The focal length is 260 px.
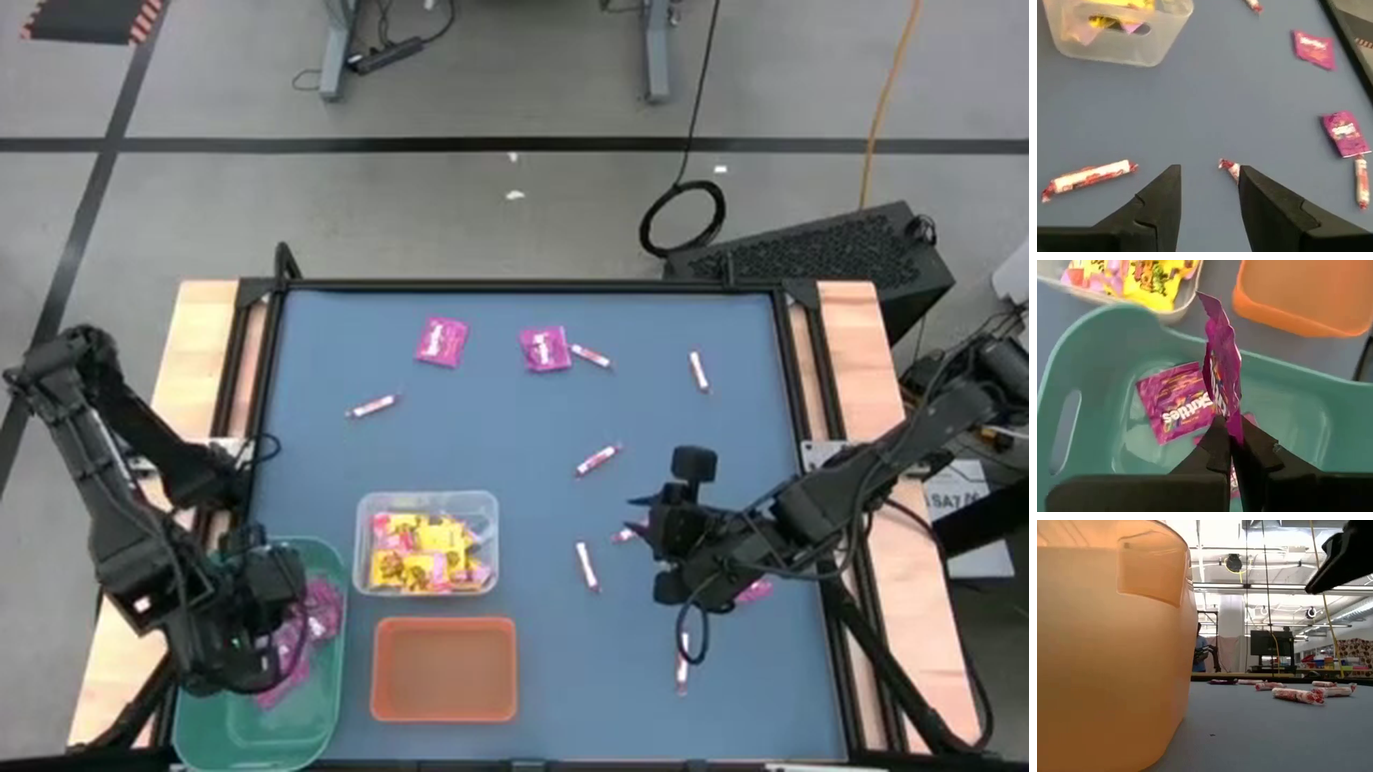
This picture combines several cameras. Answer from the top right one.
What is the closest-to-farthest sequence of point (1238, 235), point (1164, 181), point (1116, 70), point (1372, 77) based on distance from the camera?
point (1164, 181) < point (1238, 235) < point (1116, 70) < point (1372, 77)

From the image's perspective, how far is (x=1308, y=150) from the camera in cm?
35.4

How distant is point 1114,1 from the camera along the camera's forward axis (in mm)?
276

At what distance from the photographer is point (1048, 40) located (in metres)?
0.269

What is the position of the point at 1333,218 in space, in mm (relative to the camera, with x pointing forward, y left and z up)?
(65, -32, -23)

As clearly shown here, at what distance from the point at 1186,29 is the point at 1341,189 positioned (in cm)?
30.4

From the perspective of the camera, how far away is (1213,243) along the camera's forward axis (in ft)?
0.787

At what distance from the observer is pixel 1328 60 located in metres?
0.482

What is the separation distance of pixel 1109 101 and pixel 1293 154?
0.774 feet

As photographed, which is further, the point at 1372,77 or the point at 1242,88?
the point at 1372,77

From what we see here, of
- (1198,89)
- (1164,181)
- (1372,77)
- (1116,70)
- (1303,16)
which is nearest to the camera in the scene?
(1164,181)

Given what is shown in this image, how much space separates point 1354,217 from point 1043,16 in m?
0.446

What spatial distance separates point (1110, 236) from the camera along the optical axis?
34 millimetres

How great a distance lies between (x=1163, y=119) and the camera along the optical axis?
282 mm

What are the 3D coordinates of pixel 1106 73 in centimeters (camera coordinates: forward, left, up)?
(28.0, 11.0, 5.9)

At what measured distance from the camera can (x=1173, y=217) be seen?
0.259 feet

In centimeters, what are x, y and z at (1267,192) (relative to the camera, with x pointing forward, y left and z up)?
(8.0, -1.9, -2.1)

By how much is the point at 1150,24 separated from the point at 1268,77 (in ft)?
0.703

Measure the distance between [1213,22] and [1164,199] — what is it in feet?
1.249

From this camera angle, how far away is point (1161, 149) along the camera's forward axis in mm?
263

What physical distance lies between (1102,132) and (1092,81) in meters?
0.062

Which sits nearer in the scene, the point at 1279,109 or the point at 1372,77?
the point at 1279,109

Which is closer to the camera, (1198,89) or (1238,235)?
(1238,235)
